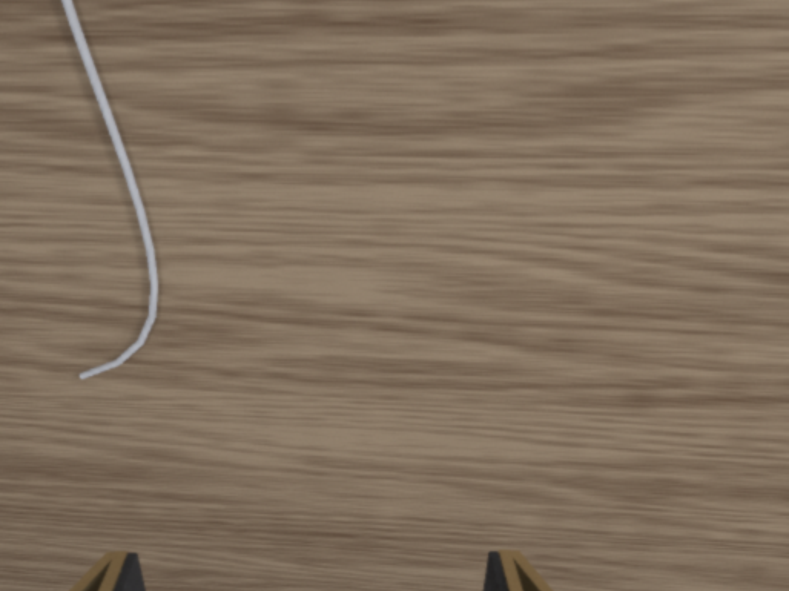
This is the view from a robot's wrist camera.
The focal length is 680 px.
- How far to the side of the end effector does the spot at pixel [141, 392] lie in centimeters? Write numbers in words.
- ten centimetres to the left
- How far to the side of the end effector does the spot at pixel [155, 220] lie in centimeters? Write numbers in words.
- eight centimetres to the left
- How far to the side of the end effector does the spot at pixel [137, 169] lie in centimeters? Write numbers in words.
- eight centimetres to the left
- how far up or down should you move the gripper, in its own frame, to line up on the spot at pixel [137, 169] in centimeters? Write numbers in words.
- two centimetres up
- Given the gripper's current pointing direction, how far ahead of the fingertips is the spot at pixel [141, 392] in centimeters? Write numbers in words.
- twenty-two centimetres
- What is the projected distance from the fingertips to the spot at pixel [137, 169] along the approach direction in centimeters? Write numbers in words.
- nineteen centimetres
